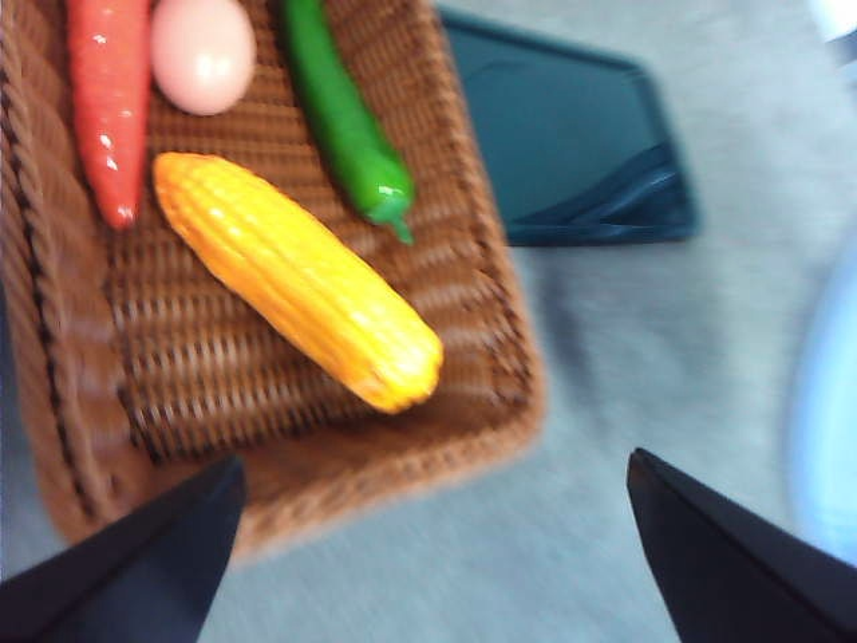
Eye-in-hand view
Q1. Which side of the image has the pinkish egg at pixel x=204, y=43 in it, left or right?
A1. Left

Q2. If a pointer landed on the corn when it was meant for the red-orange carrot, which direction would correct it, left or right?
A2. Left

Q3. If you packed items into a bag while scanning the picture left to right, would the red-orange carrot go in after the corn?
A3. No

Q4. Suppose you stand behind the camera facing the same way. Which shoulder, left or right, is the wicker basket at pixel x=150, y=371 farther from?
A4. Right

